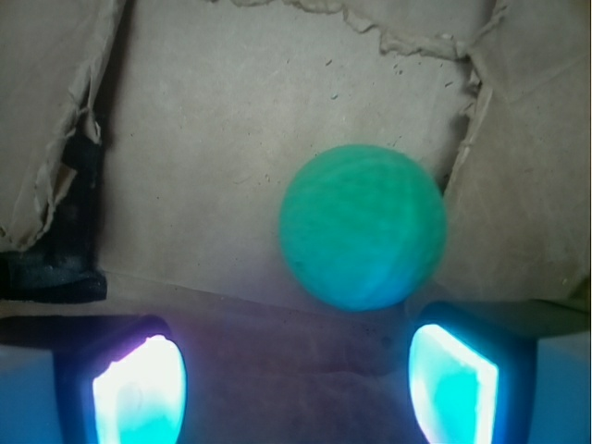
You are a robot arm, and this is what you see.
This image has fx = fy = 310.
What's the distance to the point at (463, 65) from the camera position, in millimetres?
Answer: I'd say 87 millimetres.
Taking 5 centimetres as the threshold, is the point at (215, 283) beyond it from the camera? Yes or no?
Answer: yes
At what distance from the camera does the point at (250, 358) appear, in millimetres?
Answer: 98 millimetres.
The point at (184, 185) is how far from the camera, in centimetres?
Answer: 9.7 centimetres or so.
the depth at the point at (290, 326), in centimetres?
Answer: Looks like 10.2 centimetres.
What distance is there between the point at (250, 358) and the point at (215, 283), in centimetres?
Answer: Estimated: 2.7 centimetres.
